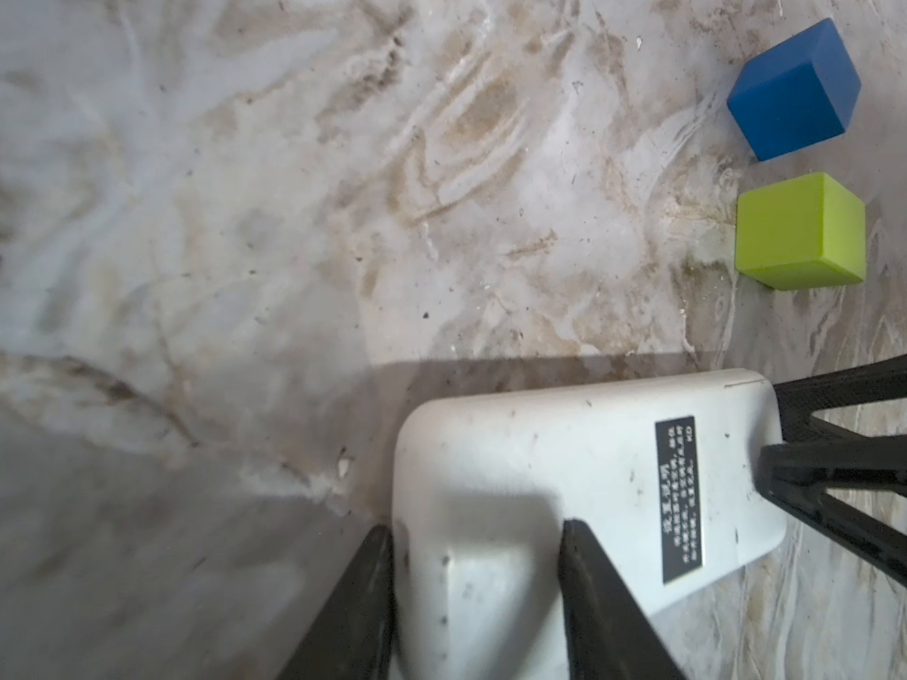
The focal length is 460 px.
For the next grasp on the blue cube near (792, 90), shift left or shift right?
Right
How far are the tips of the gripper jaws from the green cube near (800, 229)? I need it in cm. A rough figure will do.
15 cm
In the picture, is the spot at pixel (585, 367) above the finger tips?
Yes
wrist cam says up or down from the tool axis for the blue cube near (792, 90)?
Up
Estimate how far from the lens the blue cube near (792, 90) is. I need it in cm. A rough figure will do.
17 cm
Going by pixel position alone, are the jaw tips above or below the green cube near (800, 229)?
Below
